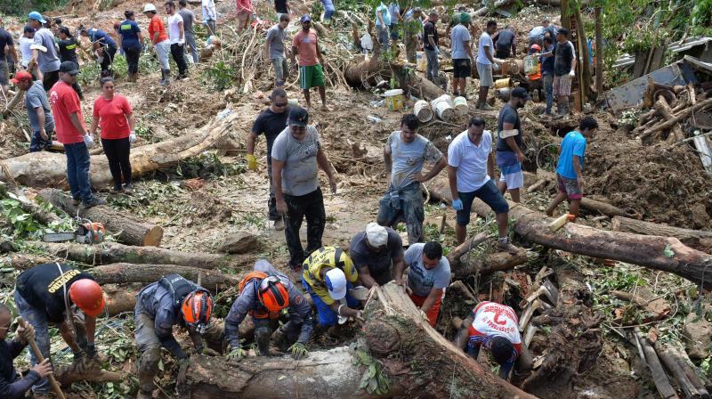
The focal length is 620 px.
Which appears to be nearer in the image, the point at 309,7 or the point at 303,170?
the point at 303,170

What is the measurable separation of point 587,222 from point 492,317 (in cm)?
344

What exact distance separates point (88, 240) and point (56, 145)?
3.29 m

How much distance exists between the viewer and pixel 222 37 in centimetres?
1574

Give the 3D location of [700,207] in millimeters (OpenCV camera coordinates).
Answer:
(4462, 98, 8023)

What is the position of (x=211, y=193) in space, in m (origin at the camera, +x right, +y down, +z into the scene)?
(-2.05, -0.08, 8.79)

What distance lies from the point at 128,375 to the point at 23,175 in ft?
14.1

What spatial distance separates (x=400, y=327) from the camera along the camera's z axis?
480 cm

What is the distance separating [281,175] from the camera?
6.22m

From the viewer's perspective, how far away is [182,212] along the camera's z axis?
820 cm

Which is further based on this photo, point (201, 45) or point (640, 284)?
point (201, 45)

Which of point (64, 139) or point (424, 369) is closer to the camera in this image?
point (424, 369)

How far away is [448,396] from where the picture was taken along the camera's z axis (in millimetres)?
4715

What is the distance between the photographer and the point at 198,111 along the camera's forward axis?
11.8 metres

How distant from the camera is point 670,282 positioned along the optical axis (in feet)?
21.5

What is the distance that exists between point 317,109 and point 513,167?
5.03 meters

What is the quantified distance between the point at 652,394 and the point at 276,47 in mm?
8818

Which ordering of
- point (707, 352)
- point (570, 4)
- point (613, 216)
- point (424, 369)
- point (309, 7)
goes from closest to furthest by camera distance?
1. point (424, 369)
2. point (707, 352)
3. point (613, 216)
4. point (570, 4)
5. point (309, 7)

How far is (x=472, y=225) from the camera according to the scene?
7559 mm

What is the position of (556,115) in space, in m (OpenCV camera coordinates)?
(3.58, -1.50, 11.06)

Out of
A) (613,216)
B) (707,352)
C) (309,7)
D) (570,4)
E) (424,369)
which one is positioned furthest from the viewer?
(309,7)

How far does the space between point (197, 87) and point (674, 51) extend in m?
9.51

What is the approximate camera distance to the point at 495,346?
491cm
